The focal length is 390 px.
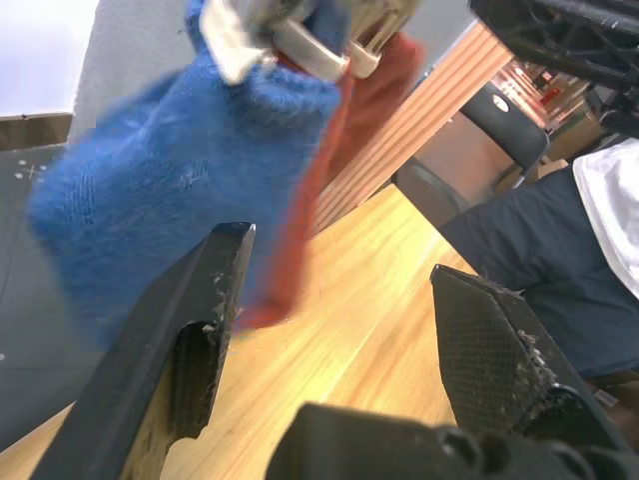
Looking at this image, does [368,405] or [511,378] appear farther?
[368,405]

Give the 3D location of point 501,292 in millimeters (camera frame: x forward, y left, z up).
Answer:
(80, -38, -10)

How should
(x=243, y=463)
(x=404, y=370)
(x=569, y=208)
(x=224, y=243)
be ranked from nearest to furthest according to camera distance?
(x=224, y=243) < (x=243, y=463) < (x=404, y=370) < (x=569, y=208)

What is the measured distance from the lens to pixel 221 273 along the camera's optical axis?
7.2cm

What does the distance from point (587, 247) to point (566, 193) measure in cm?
10.1

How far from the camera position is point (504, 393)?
0.07 meters

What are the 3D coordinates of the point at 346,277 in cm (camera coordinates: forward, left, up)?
(41.0, -3.0, -3.8)

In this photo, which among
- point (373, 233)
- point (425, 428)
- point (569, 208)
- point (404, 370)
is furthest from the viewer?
point (569, 208)

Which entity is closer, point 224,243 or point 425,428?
point 425,428

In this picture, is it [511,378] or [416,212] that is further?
[416,212]

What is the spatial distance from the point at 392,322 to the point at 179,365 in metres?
0.35

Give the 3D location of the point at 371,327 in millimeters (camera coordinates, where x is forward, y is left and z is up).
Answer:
(375, -52, -82)

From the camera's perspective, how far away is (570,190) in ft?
2.25

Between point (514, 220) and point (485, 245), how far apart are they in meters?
0.07

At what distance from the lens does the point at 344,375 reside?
1.069 feet

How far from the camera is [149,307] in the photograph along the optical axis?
6.5 centimetres

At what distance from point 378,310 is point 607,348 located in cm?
50.8

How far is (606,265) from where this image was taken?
644 millimetres

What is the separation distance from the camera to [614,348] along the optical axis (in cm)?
64.3

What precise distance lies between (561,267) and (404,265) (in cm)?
38.4

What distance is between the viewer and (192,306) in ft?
0.21

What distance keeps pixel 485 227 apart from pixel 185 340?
0.75 meters

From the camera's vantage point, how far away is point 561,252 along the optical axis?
674 millimetres
